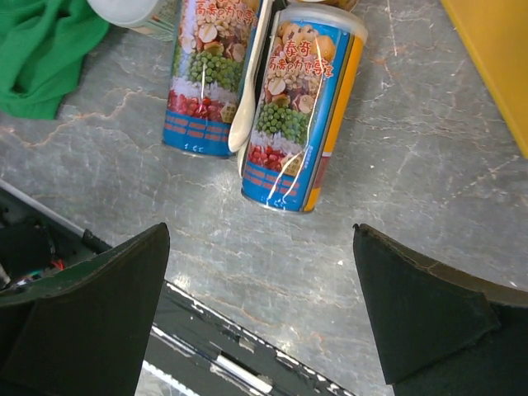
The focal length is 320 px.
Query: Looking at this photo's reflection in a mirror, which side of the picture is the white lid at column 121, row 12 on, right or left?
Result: right
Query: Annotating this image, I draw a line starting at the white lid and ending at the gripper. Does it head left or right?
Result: right
